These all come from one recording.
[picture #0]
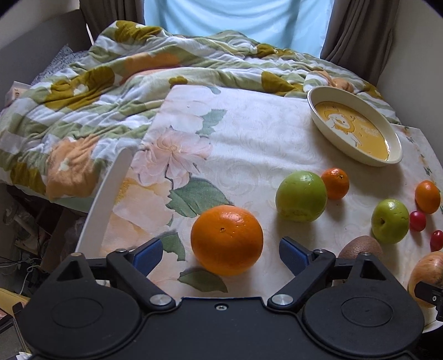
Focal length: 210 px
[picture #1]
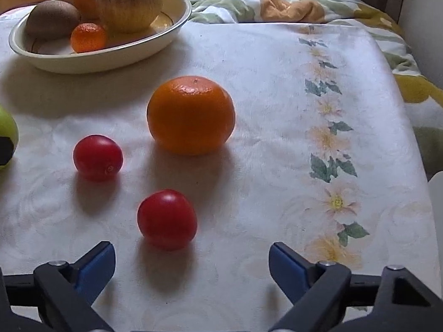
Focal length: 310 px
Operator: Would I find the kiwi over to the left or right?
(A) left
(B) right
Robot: A
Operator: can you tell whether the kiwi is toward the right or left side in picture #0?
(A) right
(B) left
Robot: A
